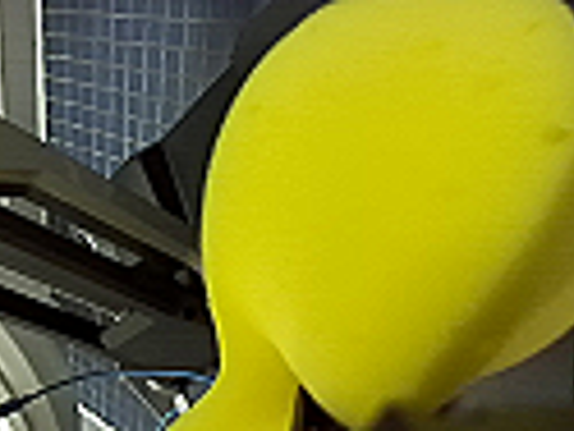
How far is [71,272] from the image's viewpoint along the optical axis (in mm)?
234

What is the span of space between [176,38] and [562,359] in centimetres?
78.9

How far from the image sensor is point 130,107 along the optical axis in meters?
0.886

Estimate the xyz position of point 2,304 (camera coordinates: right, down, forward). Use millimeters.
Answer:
(-196, 62, 266)

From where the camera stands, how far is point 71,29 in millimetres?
934

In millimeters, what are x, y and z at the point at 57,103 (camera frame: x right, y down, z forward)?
(-597, -293, 1014)

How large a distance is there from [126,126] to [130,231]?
719 millimetres

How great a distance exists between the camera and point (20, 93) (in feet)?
3.303

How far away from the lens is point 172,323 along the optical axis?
279 millimetres

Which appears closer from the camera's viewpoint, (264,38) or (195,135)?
(264,38)

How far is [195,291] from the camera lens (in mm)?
295

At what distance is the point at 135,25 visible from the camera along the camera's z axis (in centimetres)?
83.2

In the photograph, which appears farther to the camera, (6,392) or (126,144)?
(126,144)

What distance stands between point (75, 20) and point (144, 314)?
0.924 meters

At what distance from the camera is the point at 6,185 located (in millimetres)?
225

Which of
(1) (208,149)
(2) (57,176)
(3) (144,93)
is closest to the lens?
(2) (57,176)

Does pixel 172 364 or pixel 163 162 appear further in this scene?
pixel 163 162

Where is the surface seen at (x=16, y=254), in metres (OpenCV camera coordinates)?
(-0.154, 0.022, 0.219)

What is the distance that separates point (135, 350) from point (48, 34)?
39.18 inches

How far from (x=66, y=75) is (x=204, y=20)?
45.8cm

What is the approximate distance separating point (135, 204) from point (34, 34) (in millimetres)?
1003

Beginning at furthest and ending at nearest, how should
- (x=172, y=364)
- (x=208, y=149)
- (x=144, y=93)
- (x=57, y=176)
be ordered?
(x=144, y=93)
(x=208, y=149)
(x=172, y=364)
(x=57, y=176)

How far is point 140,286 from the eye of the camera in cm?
26.7
